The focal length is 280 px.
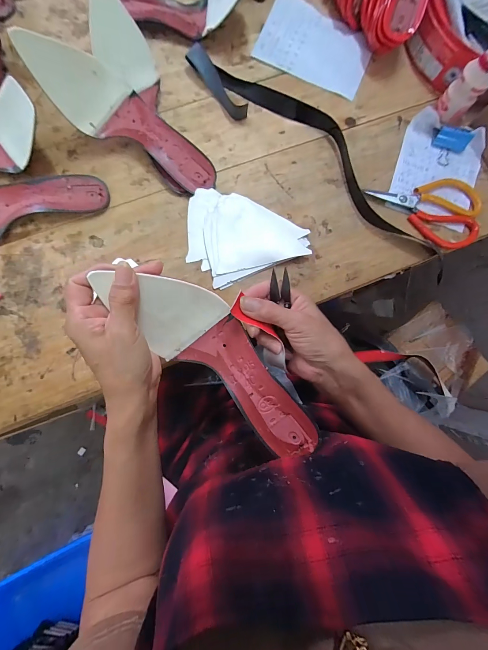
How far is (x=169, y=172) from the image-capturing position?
402 mm

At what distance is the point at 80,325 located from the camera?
23.2 centimetres

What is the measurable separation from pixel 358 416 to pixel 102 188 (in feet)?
1.498

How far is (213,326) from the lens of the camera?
0.976ft

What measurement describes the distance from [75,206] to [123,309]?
0.266 meters

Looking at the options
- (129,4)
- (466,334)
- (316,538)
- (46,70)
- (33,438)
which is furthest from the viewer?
(33,438)

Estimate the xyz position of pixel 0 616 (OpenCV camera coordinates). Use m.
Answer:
(-0.757, 0.905, 0.867)

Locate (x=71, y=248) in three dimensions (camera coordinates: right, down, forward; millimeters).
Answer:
(-246, -109, 398)

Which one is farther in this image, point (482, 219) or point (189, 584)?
point (482, 219)

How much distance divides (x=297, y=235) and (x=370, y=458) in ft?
0.994

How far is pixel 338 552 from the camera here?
179mm

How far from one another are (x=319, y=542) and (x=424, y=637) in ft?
0.220

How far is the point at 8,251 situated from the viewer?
1.296ft

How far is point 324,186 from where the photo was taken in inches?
17.12

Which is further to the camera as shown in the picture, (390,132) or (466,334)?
(466,334)

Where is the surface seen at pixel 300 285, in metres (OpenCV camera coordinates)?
(0.084, -0.058, 0.411)

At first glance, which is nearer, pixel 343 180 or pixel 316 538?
pixel 316 538

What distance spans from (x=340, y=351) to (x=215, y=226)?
25.3cm

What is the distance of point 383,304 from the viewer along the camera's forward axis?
1.120 m

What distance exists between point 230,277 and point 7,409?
13.48 inches

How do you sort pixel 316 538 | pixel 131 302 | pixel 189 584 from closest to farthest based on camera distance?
pixel 189 584 < pixel 316 538 < pixel 131 302

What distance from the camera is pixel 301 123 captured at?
0.442 metres

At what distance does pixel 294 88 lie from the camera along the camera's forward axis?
17.67 inches
